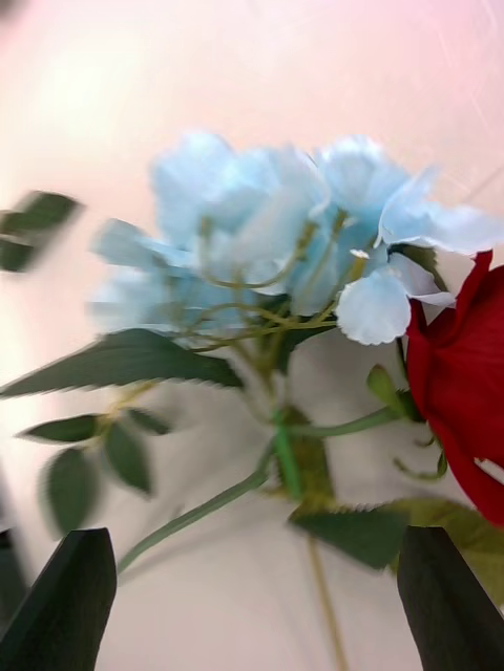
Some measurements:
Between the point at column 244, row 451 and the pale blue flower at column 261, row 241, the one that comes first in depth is the pale blue flower at column 261, row 241.
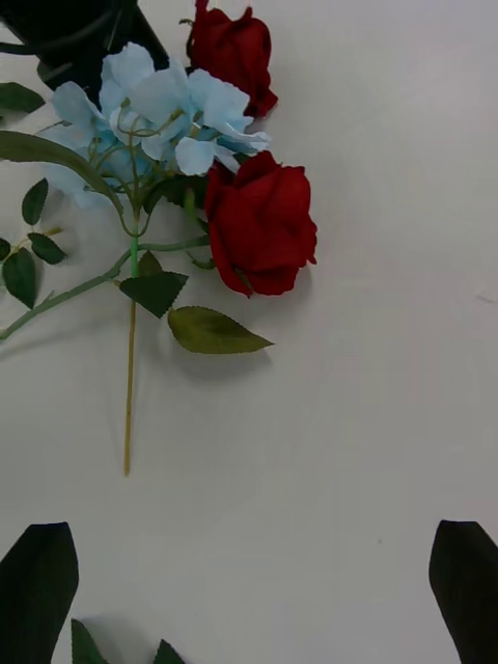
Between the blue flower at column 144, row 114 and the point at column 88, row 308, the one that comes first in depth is the blue flower at column 144, row 114.
